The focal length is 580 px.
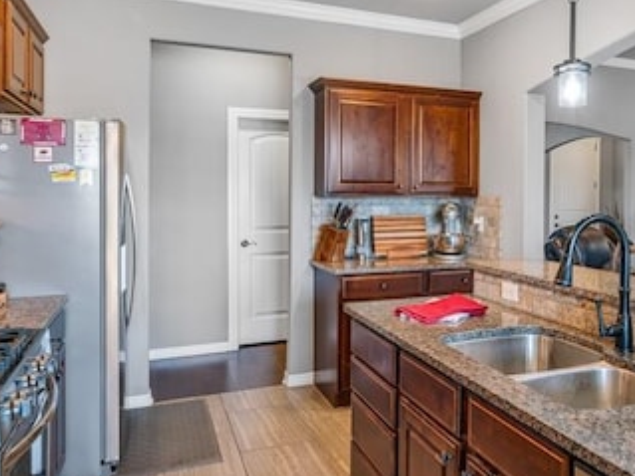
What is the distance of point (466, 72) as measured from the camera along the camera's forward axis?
4564 mm

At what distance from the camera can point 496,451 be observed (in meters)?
1.55

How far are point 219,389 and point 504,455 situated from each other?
131 inches

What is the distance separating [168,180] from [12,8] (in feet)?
7.85

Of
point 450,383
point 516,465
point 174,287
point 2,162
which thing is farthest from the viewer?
point 174,287

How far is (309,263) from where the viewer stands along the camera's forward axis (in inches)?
175

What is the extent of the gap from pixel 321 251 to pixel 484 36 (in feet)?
6.85

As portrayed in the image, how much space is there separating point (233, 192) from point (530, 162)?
2.72m

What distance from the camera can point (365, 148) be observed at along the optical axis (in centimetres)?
417

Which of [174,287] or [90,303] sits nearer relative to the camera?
[90,303]

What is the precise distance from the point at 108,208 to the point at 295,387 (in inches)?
80.9

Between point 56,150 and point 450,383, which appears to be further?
point 56,150

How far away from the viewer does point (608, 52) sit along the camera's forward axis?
310 cm

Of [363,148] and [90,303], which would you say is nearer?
[90,303]

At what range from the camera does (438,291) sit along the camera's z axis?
4.03 m

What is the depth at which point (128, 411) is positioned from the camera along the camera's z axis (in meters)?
4.20

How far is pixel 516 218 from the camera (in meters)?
4.01

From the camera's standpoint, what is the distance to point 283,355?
539 cm

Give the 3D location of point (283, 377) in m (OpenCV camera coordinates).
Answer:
(-0.22, 1.06, 4.67)

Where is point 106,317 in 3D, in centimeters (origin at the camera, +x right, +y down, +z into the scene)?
(-102, 39, 318)

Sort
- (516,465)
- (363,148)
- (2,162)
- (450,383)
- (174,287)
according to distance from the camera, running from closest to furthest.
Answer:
(516,465)
(450,383)
(2,162)
(363,148)
(174,287)

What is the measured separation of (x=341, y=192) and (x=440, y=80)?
4.52 ft

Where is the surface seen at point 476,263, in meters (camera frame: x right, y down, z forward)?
(0.84, 0.13, 2.94)
